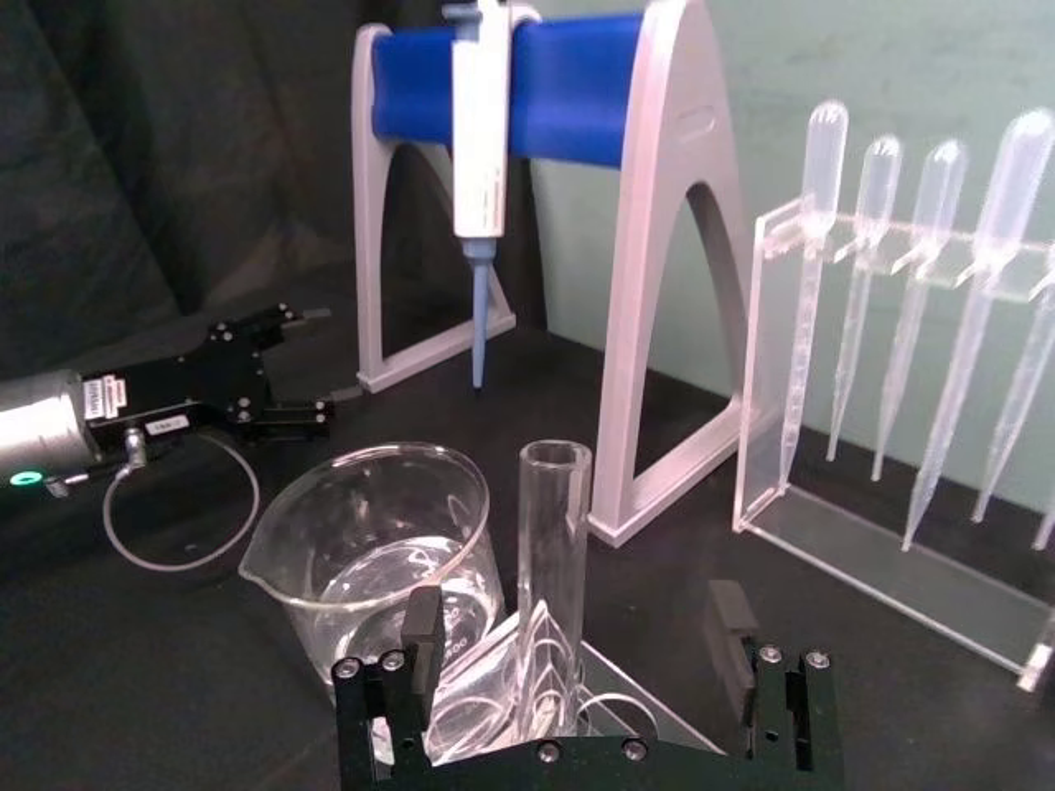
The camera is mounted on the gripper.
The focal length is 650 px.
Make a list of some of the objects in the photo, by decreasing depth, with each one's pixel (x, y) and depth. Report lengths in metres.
1. clear acrylic rack: [821, 514]; 0.378 m
2. white and blue pipette: [482, 45]; 0.337 m
3. glass beaker: [345, 546]; 0.301 m
4. plastic transfer pipette: [828, 122]; 0.257 m
5. plastic transfer pipette: [882, 160]; 0.249 m
6. plastic transfer pipette: [942, 178]; 0.236 m
7. plastic transfer pipette: [1017, 173]; 0.219 m

